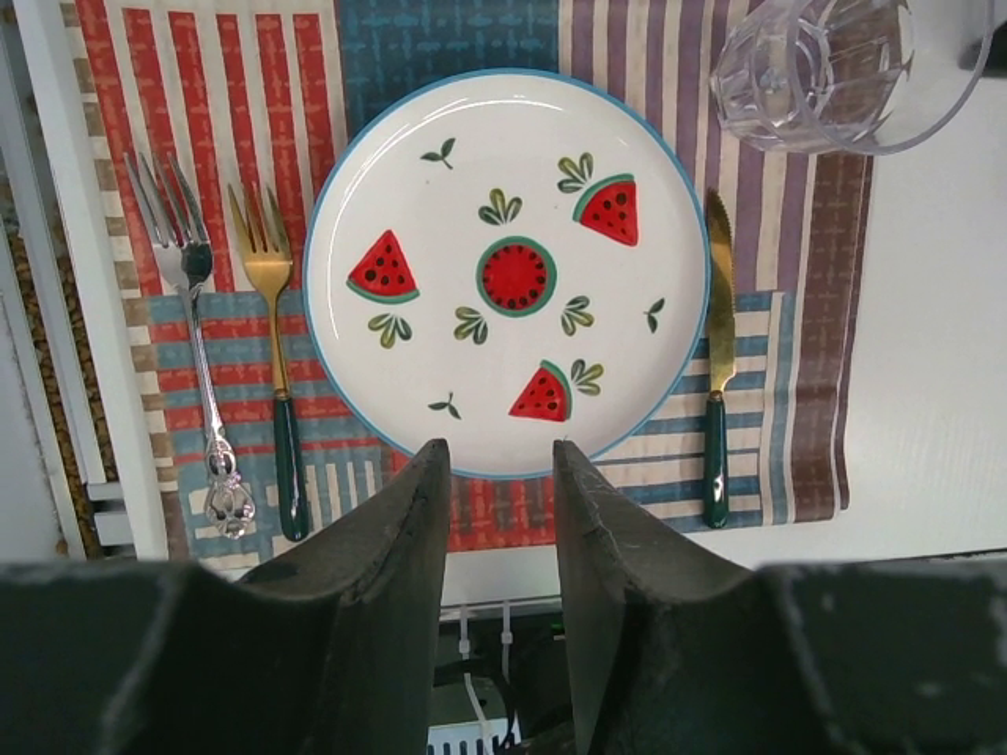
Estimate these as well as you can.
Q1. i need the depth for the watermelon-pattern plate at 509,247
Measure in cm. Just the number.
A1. 31.6

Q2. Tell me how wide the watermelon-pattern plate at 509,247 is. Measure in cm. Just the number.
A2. 20.7

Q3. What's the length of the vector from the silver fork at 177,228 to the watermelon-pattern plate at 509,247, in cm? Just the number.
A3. 16.3

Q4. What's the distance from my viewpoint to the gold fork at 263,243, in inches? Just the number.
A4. 12.0

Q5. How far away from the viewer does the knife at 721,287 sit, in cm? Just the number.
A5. 33.9

